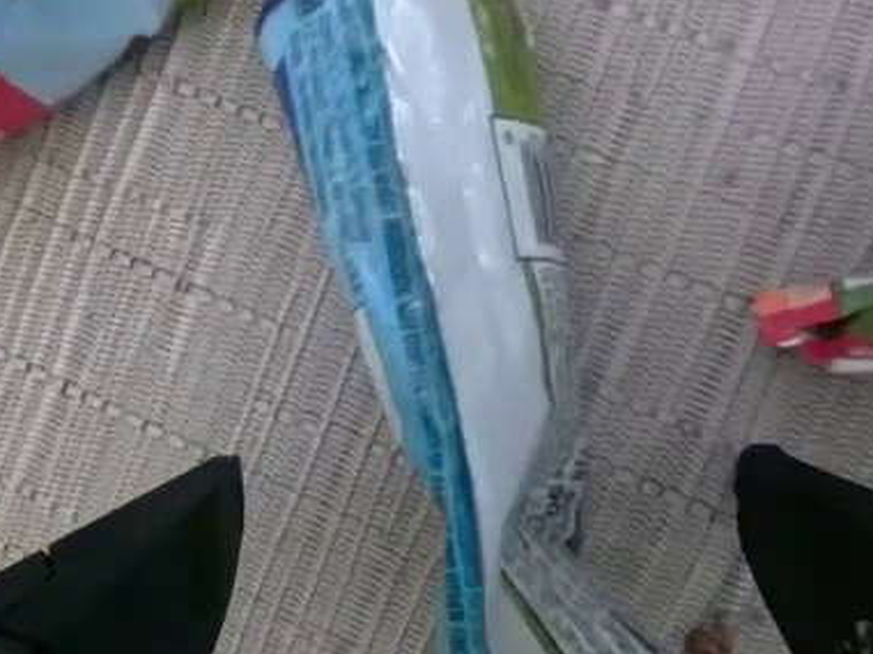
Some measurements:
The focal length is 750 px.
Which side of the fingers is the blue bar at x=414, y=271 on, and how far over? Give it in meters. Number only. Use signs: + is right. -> -0.010
